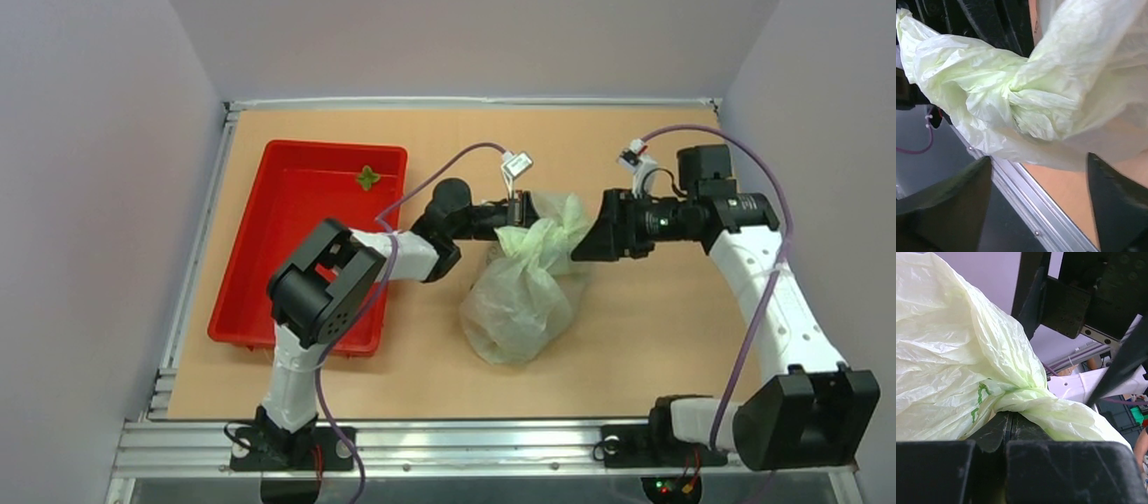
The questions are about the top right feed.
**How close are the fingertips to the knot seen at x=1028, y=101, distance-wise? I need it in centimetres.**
Distance is 4.2 centimetres.

